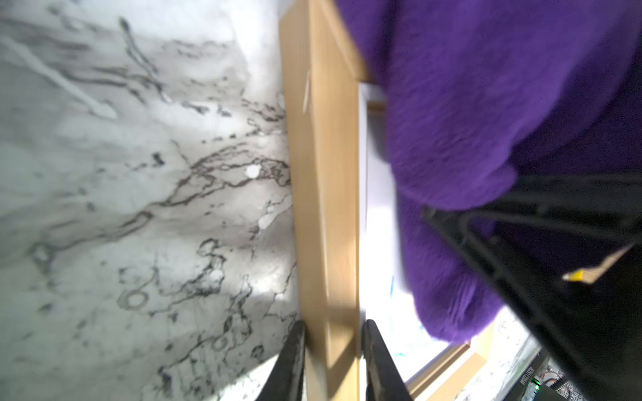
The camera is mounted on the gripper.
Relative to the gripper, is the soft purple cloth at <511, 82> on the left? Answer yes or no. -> no
